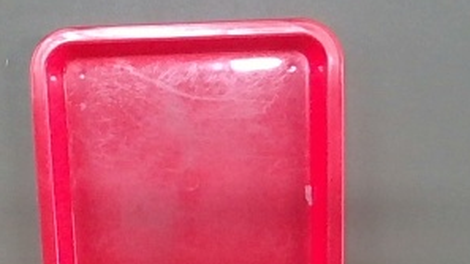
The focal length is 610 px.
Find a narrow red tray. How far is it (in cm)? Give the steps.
Position in the image: (192, 37)
Edges: (39, 214), (343, 205)
Size in pixels = √((343 - 39)² + (214 - 205)²) = 304 px
True size ≈ 26.7 cm
Depth = focal length × true size / size in pixels = 610 × 26.7 / 304 = 53.6 cm
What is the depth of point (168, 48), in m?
0.536
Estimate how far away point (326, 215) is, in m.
0.539
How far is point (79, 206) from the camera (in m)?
0.566
